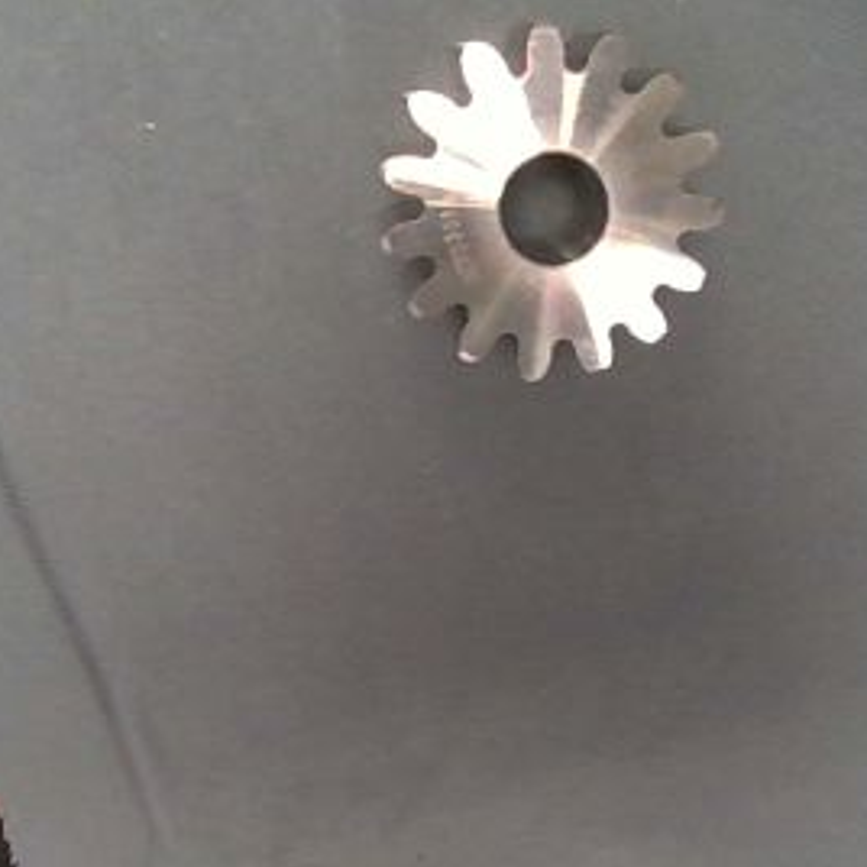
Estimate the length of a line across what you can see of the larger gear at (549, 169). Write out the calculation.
True size ≈ 4.6 cm
Edges: (543, 27), (558, 343)
Apparent size = √((558 - 543)² + (343 - 27)²) = 316 px
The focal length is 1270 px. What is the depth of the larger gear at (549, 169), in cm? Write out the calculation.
Distance = focal length · true size / apparent size = 1270 · 4.6 / 316 = 18.5 cm
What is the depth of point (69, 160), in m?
0.21
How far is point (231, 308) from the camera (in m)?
0.22
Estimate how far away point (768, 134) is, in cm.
22.0
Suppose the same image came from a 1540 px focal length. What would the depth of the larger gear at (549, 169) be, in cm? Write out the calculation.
Distance = focal length · true size / apparent size = 1540 · 4.6 / 316 = 22.4 cm
